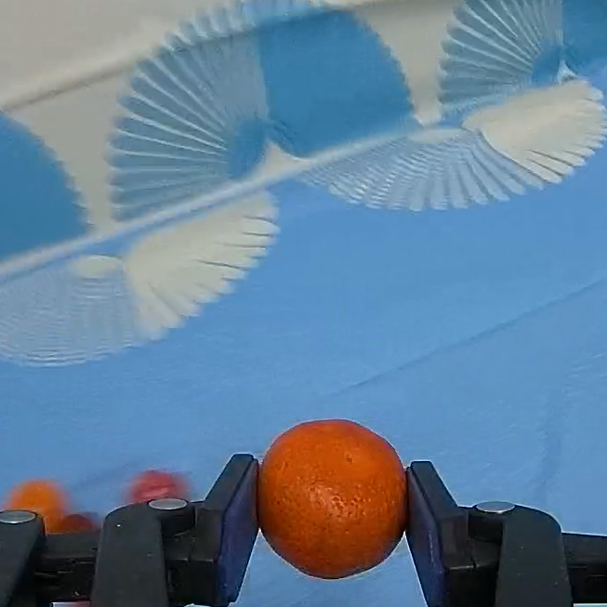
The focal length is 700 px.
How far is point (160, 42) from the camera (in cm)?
52.9
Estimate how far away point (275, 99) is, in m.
0.573
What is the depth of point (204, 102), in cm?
55.7
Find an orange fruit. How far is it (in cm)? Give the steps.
Position in the image: (331, 483)
Edge pixels: (331, 420), (331, 577)
Size in the image = 577 - 420 = 157 px
Physical size ≈ 3.2 cm
Distance = focal length × physical size / size in the image = 700 × 3.2 / 157 = 14.3 cm
